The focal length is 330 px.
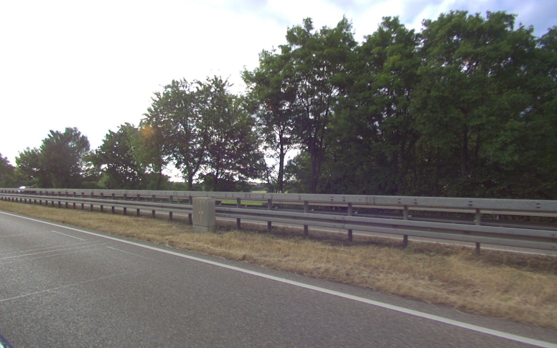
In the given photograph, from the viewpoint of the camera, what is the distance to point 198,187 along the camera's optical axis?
124 feet

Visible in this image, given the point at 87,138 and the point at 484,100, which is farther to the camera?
the point at 87,138

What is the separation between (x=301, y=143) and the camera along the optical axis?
948 inches

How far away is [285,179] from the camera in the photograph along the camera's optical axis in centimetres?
2682

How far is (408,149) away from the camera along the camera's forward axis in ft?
67.1

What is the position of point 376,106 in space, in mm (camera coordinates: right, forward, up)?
(5618, 19498, 3799)

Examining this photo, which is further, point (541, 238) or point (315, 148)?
point (315, 148)

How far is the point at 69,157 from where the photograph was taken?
52.2 meters

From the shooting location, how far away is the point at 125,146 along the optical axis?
3427 cm

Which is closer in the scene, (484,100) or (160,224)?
(160,224)

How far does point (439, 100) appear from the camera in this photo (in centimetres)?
1615

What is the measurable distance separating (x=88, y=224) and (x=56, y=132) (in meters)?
53.3

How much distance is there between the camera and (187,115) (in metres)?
28.6

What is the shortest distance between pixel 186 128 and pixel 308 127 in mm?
13380

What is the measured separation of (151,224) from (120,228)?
1.53 metres

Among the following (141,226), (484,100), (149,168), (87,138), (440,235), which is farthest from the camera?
(87,138)

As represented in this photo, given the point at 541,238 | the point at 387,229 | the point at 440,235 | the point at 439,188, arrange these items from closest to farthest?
the point at 541,238 → the point at 440,235 → the point at 387,229 → the point at 439,188

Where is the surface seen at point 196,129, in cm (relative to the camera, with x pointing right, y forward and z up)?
(-752, 3022, 395)

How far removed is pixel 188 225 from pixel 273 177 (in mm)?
17800

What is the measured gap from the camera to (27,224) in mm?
12240

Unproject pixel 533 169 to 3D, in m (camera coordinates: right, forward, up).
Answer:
(12.31, 16.77, 0.21)

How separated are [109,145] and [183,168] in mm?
13068

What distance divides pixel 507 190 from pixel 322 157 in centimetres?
1187
